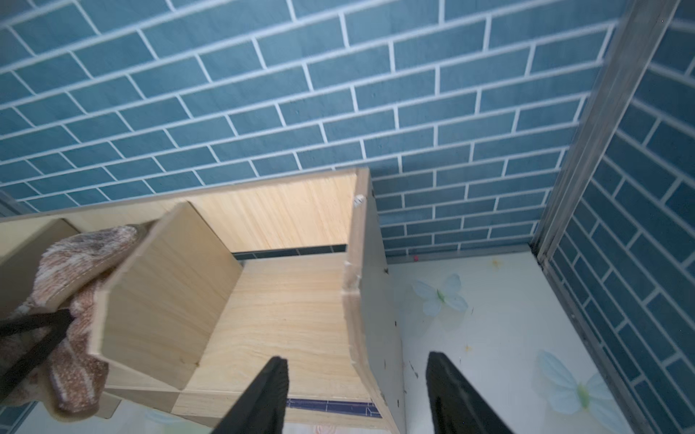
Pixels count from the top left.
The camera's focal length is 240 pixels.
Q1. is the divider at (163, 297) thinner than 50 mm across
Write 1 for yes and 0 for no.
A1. 0

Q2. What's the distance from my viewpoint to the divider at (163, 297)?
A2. The camera is 22.5 cm from the divider at (163, 297).

